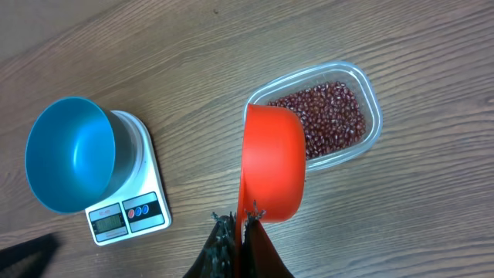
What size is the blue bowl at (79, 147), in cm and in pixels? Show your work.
Physical span ≈ 16.7 cm
Opposite edges: (28, 181), (123, 124)
Span in pixels = √((123 - 28)² + (181 - 124)²) = 111 px
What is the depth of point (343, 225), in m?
0.345
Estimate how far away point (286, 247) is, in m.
0.363
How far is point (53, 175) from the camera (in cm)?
39.6
